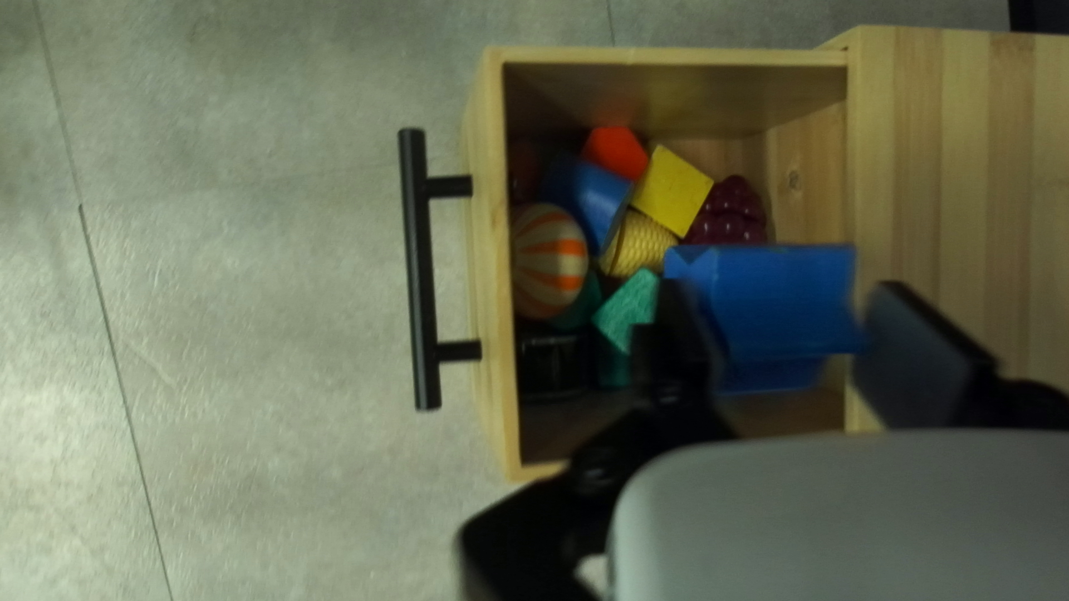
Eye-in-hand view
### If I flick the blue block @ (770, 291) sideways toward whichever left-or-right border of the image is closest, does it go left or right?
right

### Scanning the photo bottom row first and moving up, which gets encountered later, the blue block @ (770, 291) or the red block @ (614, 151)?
the red block

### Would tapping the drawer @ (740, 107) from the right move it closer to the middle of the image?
yes

